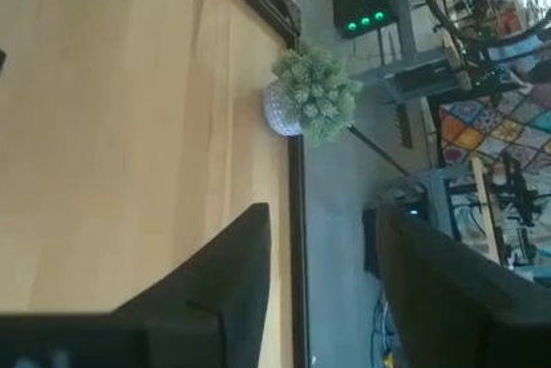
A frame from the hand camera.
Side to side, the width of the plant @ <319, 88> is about 102 millimetres.
